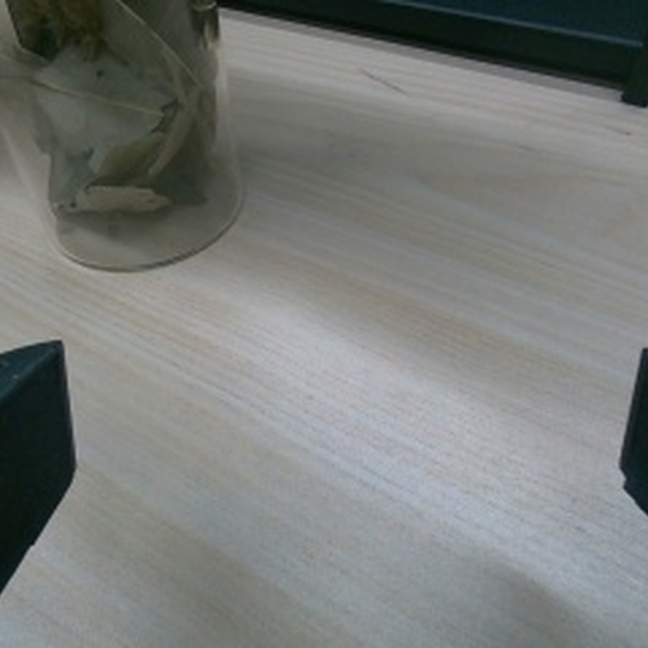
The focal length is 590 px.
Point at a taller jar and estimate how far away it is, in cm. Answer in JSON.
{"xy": [98, 71], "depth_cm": 13.6}
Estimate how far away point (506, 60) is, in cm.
24.4
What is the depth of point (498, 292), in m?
0.160
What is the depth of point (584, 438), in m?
0.130
